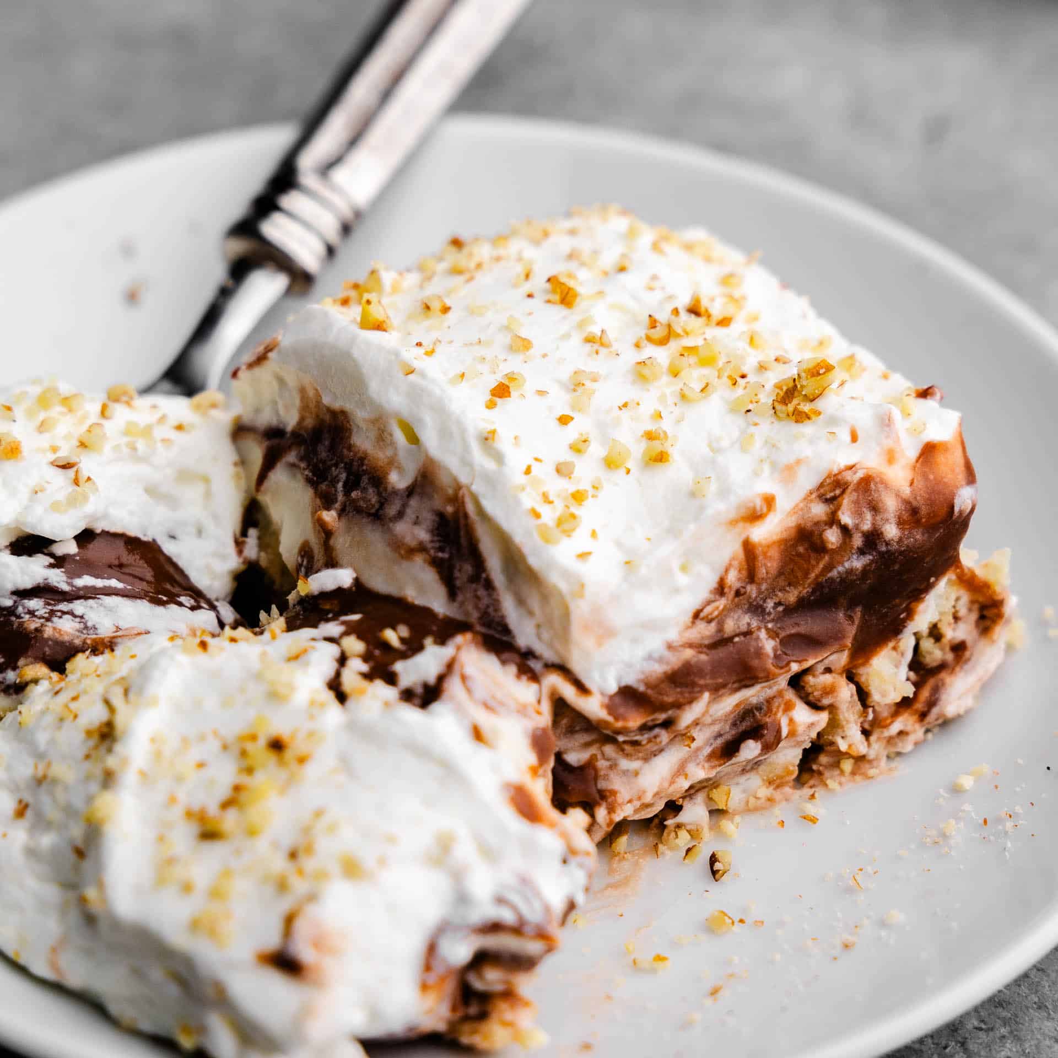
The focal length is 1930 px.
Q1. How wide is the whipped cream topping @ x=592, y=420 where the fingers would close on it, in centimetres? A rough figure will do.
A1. 5 centimetres, roughly.

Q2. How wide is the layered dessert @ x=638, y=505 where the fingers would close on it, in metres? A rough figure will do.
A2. About 0.06 metres, judging by the image.

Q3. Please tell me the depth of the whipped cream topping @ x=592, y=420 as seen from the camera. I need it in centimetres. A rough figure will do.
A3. Roughly 22 centimetres from the viewpoint.

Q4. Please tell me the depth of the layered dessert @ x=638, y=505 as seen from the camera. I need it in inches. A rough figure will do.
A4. It's 8 inches away.

